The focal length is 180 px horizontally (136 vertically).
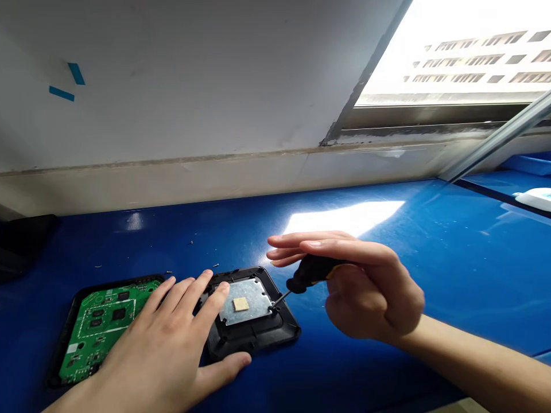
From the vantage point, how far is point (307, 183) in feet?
1.667

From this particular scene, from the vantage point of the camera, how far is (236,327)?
20.5 centimetres

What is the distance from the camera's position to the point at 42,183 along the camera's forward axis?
0.205m

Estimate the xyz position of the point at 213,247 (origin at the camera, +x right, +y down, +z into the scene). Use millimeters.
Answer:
(-102, 92, 287)

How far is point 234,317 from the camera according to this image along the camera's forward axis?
206 mm

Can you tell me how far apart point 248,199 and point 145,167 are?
0.252m

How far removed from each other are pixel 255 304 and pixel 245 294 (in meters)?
0.017

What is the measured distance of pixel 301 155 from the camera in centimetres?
43.5

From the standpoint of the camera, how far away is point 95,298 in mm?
171

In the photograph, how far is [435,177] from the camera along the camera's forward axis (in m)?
0.739

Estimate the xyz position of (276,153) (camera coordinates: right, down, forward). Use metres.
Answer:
(-0.002, -0.151, 0.406)

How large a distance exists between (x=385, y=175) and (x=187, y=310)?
66.0 centimetres

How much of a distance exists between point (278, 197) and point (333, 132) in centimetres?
21.3

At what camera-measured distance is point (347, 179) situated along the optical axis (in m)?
0.575

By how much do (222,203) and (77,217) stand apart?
31.2cm

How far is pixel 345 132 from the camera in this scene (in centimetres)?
46.0

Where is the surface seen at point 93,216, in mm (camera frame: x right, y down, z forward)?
(-368, 28, 279)
